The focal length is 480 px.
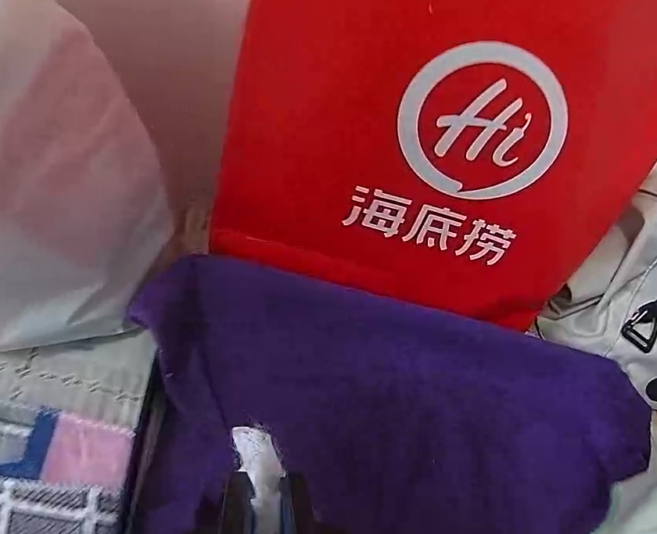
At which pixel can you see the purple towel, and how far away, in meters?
(396, 417), 0.262 meters

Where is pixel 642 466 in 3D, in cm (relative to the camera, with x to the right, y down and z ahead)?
(23.2, 12.5, 27.0)

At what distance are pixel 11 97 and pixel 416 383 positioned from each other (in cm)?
25.3

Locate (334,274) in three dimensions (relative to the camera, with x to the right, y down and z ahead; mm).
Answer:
(3, 4, 277)

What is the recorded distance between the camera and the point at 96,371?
22.7 centimetres

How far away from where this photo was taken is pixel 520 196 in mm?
241

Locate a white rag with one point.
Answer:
[260, 460]

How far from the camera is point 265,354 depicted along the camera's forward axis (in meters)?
0.259

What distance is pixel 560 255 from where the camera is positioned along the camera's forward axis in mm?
271

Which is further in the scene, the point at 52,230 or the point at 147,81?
the point at 147,81

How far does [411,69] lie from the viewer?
19.5cm

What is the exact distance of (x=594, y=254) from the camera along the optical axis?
32.0 centimetres

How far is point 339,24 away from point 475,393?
0.749 feet

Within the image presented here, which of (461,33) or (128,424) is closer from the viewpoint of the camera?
(461,33)

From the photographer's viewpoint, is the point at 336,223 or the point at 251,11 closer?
the point at 251,11

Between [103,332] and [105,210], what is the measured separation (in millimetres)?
71

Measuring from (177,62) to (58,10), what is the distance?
5.81 inches

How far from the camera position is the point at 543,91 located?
200 mm

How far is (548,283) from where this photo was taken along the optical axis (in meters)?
0.287
